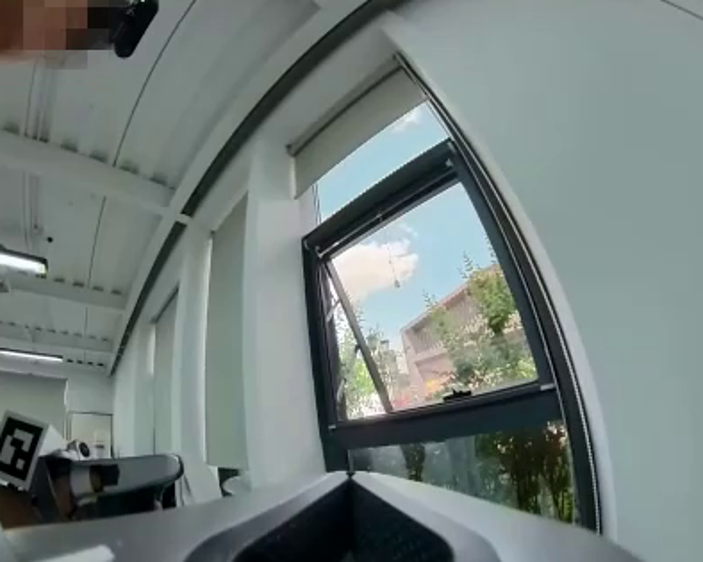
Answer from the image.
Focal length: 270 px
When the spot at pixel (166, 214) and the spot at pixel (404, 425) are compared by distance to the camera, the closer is the spot at pixel (404, 425).
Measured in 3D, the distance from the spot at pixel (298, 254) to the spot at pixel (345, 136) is 0.558 meters.
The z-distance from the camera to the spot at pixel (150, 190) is 1.643 meters.
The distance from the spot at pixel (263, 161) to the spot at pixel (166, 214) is 1.023 meters.
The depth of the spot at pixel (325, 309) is 1.016 meters.
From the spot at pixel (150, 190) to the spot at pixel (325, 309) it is 1.622 meters.
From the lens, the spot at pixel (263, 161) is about 1.208 meters away.
